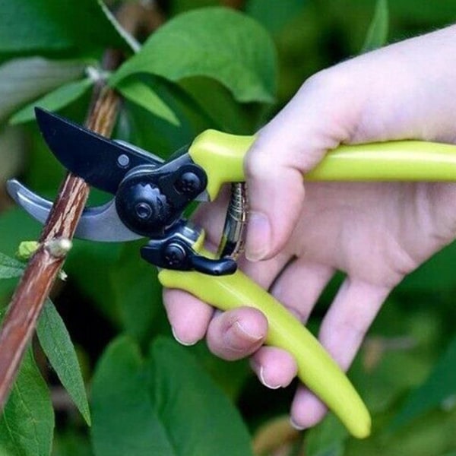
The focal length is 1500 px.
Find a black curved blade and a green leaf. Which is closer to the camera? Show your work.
Black curved blade: pixel (90, 152), depth: about 63.6 cm
Green leaf: pixel (210, 53), depth: about 72.6 cm
Comparison: 63.6 < 72.6
Closer: black curved blade
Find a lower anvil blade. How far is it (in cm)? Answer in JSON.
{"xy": [87, 222], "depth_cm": 64.6}
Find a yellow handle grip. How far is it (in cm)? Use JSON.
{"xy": [281, 338], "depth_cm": 67.0}
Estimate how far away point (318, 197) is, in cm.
72.4
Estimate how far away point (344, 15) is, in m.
0.975
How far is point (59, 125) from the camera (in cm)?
63.3
